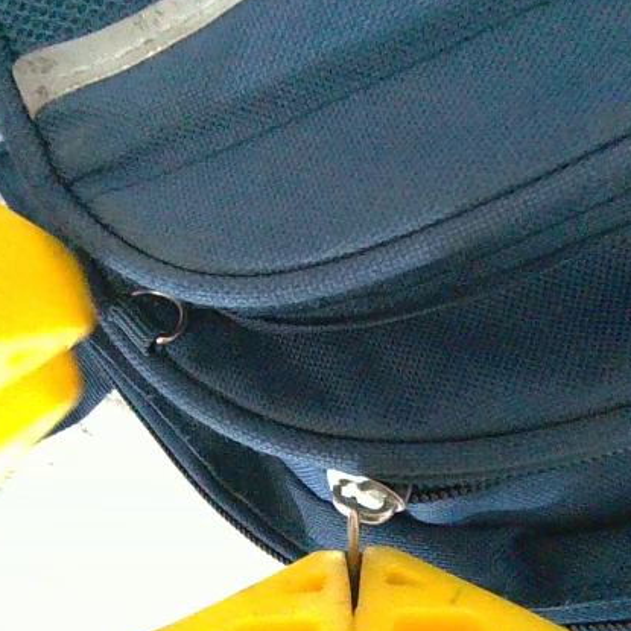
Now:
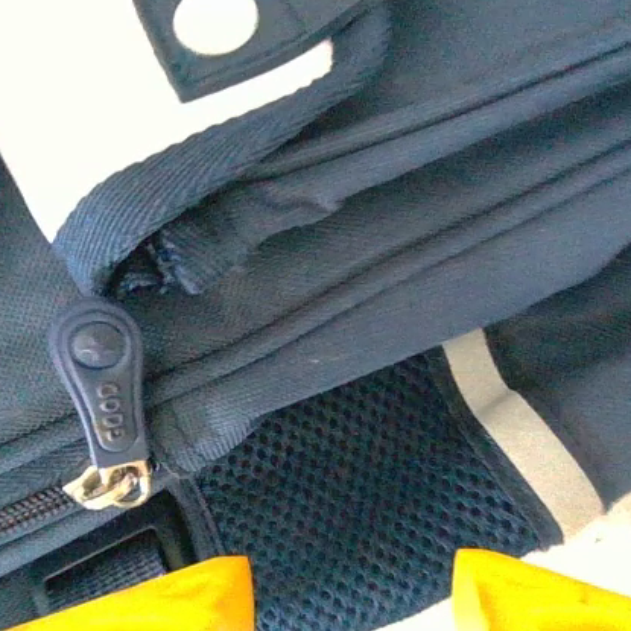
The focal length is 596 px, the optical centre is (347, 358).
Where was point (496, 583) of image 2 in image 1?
on the gripper
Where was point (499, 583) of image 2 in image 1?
on the gripper
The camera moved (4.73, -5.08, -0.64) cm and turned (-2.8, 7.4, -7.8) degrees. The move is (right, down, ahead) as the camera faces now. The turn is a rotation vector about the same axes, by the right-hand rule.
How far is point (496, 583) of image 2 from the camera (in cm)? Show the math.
In image 1: it moves with the camera, so can't triangulate
Depth by eye ≈ 7.8 cm
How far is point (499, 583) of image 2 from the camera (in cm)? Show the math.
In image 1: it moves with the camera, so can't triangulate
Depth by eye ≈ 7.8 cm
